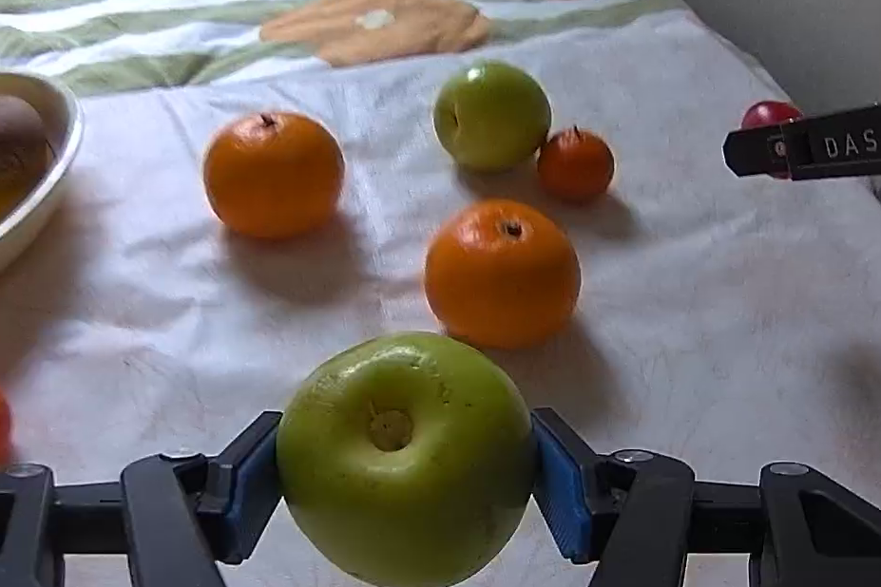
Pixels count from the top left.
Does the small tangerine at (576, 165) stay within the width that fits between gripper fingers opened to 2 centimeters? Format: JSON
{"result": false}
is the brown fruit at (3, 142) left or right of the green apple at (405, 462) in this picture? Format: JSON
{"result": "left"}
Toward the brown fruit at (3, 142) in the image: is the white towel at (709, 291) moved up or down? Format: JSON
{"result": "up"}
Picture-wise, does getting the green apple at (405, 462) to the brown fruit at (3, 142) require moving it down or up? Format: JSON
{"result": "up"}
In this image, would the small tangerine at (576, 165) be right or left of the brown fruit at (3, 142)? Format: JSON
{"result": "right"}
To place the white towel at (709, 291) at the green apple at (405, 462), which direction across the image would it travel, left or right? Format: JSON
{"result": "left"}
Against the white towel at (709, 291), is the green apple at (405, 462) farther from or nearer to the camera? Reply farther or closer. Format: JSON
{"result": "closer"}
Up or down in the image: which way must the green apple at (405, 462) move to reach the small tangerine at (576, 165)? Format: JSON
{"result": "up"}
